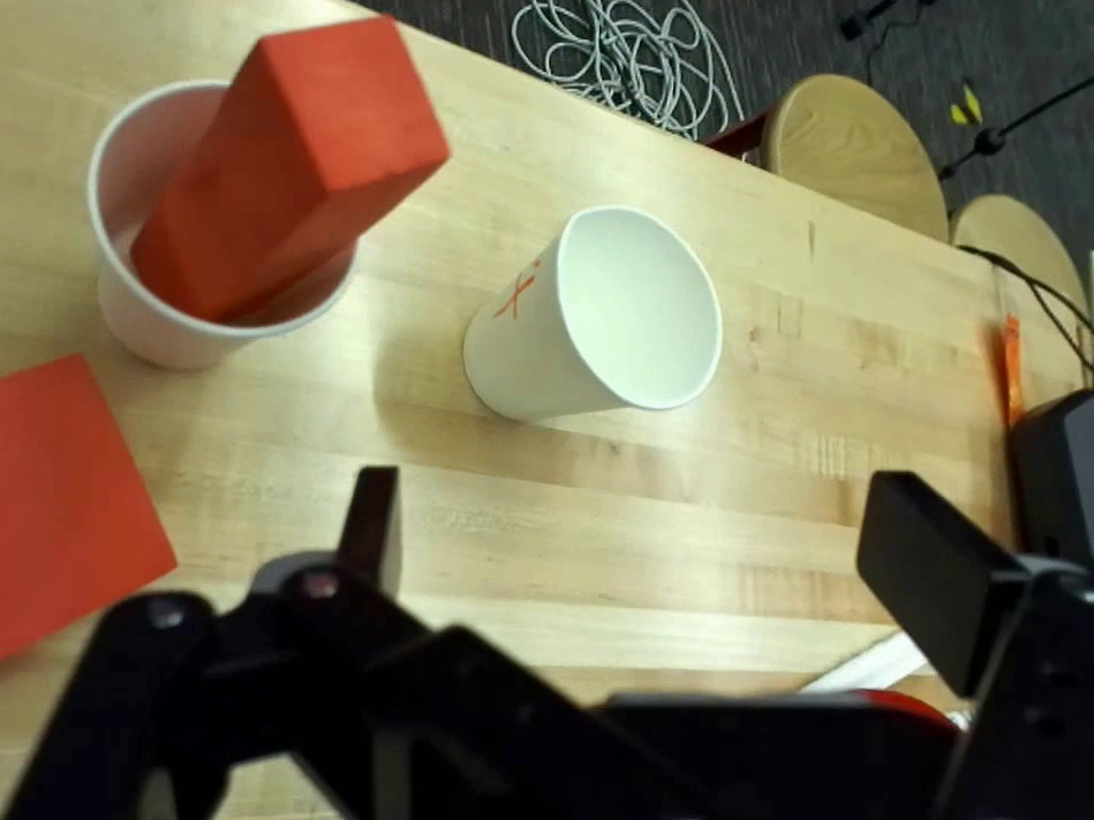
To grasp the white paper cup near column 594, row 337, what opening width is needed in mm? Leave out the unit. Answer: 102
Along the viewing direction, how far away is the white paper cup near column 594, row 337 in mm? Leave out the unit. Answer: 310
